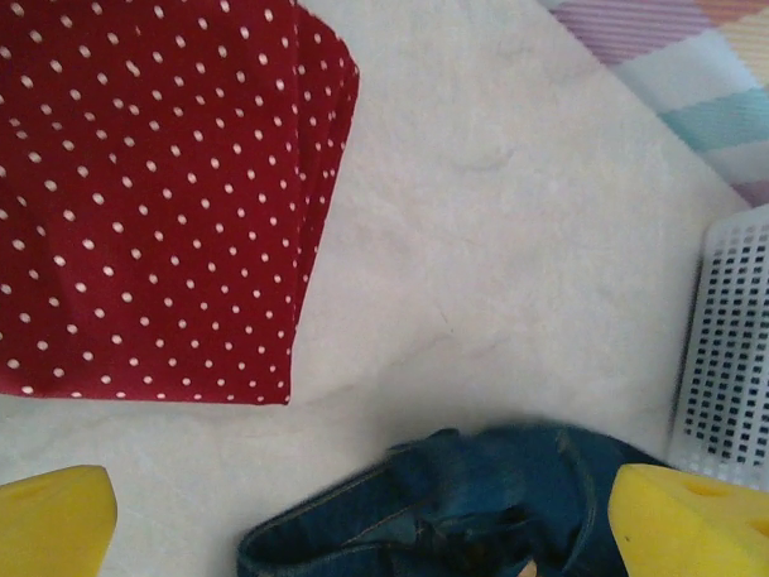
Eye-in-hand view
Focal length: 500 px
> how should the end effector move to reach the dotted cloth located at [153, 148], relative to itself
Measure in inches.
Left: 3.2 inches; up: 1.7 inches; forward: 5.4 inches
